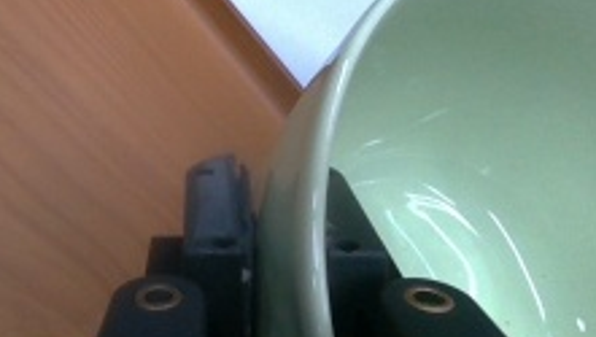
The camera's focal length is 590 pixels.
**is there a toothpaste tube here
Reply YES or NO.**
NO.

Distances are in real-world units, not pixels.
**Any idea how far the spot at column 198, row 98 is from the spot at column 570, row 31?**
About 12 cm.

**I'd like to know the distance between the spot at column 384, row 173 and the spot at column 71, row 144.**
About 10 cm.

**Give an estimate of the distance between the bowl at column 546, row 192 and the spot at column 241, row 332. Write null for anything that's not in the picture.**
About 13 cm.

